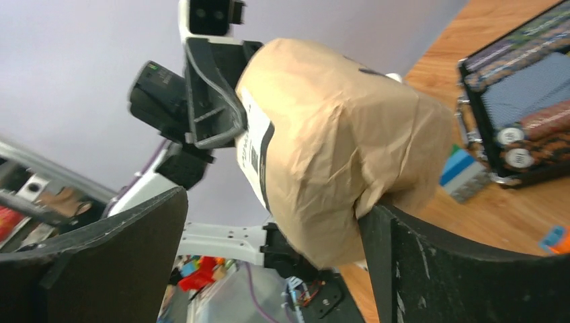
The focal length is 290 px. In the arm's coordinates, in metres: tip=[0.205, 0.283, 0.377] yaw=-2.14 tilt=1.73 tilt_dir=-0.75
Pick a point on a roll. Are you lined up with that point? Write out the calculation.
Roll: pixel (335, 141)
Spot straight below the gripper: (270, 194)
Error right in the picture ≈ 0.048 m
Error up in the picture ≈ -0.010 m, after correcting for the viewing angle (in raw pixels, the point is above the landing spot)
Picture right, in the arm's axes = (cos(yaw), sin(yaw)) = (cos(-2.14), sin(-2.14)) = (-0.539, -0.842)
Picture up, in the arm's axes = (-sin(yaw), cos(yaw)) = (0.842, -0.539)
Move = error right * picture right + error up * picture up = 0.048 * (-0.539, -0.842) + (-0.010) * (0.842, -0.539) = (-0.034, -0.035) m
Target = tip + move = (0.205, 0.283) + (-0.034, -0.035) = (0.171, 0.248) m
Length of the move = sqrt((-0.034)^2 + (-0.035)^2) = 0.049 m
Lined up (within 0.02 m)? 0.049 >= 0.02, so no
